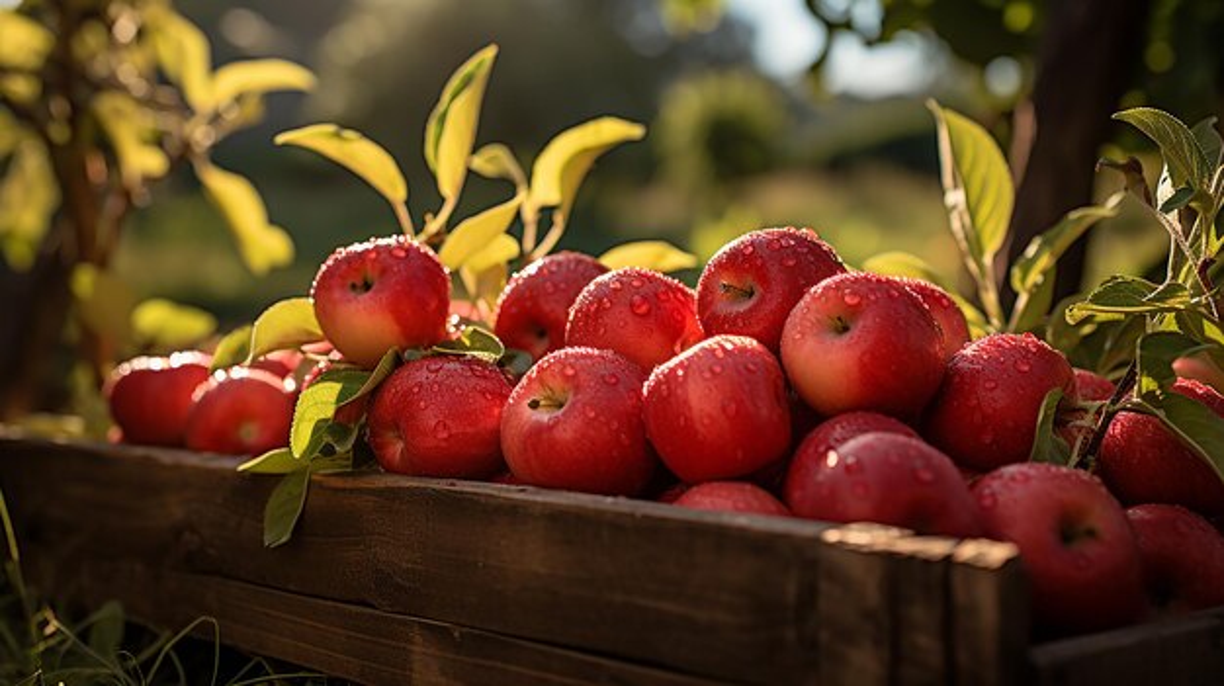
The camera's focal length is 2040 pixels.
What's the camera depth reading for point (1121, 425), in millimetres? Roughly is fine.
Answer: 899 millimeters
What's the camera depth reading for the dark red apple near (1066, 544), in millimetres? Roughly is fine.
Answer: 794 millimeters
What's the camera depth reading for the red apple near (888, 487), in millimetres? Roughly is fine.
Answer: 777 millimeters
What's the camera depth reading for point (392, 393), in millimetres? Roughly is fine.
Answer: 956 millimeters
